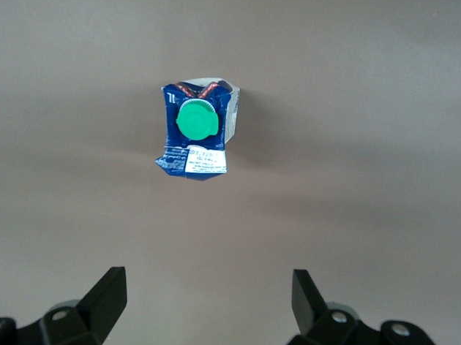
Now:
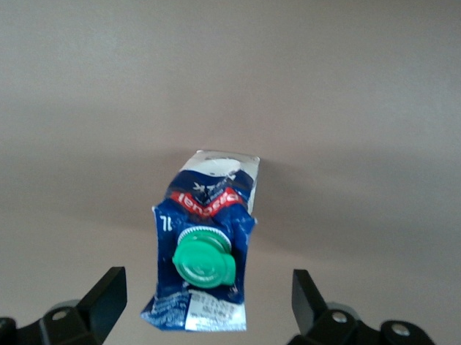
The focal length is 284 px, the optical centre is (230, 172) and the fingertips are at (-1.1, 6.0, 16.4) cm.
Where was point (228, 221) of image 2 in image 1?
[213, 96]
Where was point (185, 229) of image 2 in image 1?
[184, 102]
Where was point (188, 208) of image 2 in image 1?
[186, 93]
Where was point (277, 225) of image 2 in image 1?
[255, 145]
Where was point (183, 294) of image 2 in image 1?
[183, 150]
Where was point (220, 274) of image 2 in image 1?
[208, 126]
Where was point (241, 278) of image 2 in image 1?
[222, 133]
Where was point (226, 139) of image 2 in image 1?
[212, 72]
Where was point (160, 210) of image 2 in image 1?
[167, 89]
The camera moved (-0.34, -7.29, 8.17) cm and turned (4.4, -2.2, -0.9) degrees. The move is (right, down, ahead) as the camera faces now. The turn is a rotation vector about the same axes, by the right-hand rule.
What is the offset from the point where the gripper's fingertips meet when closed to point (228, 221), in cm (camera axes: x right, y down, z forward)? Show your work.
Same point in image 1: (213, 96)
Lens distortion: small
Corrected for the turn = (213, 96) rotated by (-4.4, 2.2, 0.9) degrees = (225, 119)
Disparity in y = 119 - 221 = -102 px
Pixels from centre = 119 - 172 = -53 px
Depth = (focal length · move down - pixels from centre · move ahead) / disparity = (284 · (-7.29) - (-53) · 8.17) / (-102) = (-2070.36 - (-433.01)) / (-102) = -1637.35 / (-102) = 16.1 cm
Right of the camera = (x - centre x) · depth / focal length = (228 - 230) · 16.1 / 284 = -0.1 cm
Down from the camera = (y - centre y) · depth / focal length = (221 - 172) · 16.1 / 284 = 2.8 cm
Offset = (right, down, depth) - fingertips = (-0.1, 2.8, 16.1) - (-1.1, 6.0, 16.4) = (1.0, -3.2, -0.3) cm
Between the fingers? no
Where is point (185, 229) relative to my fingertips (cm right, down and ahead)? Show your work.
Same point in image 1: (184, 102)
Lens distortion: small
Corrected for the turn = (184, 102) rotated by (-4.4, 2.2, 0.9) degrees = (197, 124)
Disparity in y = 124 - 229 = -105 px
Pixels from centre = 124 - 172 = -48 px
Depth = (focal length · move down - pixels from centre · move ahead) / disparity = (284 · (-7.29) - (-48) · 8.17) / (-105) = (-2070.36 - (-392.16)) / (-105) = -1678.2 / (-105) = 16.0 cm
Right of the camera = (x - centre x) · depth / focal length = (185 - 230) · 16.0 / 284 = -2.5 cm
Down from the camera = (y - centre y) · depth / focal length = (229 - 172) · 16.0 / 284 = 3.2 cm
Offset = (right, down, depth) - fingertips = (-2.5, 3.2, 16.0) - (-1.1, 6.0, 16.4) = (-1.4, -2.8, -0.4) cm
Between the fingers? no
